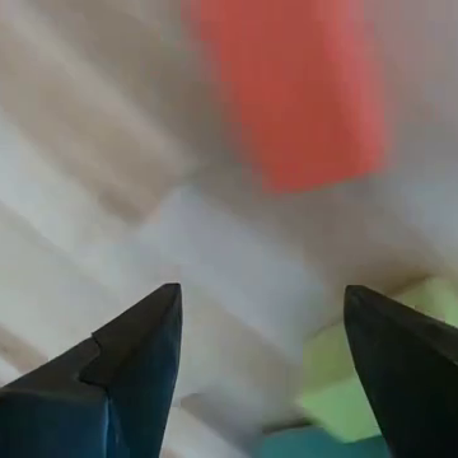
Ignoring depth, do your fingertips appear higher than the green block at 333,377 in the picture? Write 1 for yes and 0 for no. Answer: 1
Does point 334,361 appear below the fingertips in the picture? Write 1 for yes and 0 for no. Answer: 1
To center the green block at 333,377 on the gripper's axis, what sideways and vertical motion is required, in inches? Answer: right: 1.0 in, down: 1.5 in
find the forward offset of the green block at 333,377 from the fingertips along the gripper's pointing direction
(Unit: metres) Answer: 0.014 m
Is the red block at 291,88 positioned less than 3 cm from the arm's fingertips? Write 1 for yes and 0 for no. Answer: 0
